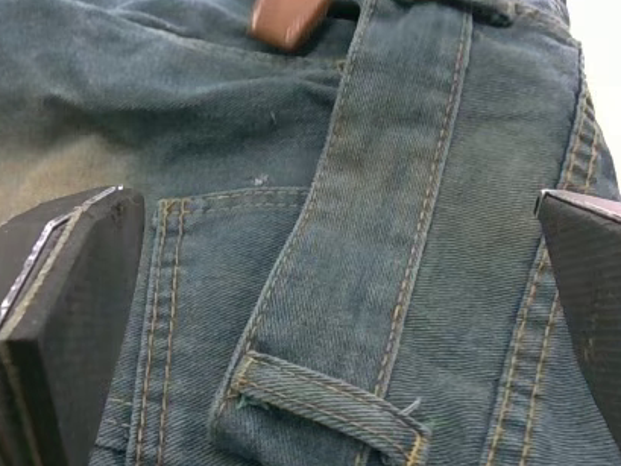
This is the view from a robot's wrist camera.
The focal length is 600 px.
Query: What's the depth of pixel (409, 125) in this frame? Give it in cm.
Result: About 20.5 centimeters.
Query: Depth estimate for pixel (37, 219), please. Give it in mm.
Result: About 76 millimeters.
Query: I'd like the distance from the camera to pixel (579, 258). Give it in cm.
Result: About 9.1 centimeters.
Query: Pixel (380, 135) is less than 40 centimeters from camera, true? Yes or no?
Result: Yes.
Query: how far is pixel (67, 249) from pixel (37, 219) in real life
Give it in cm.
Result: About 1.0 centimeters.
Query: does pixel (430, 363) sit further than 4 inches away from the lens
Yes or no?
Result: Yes.
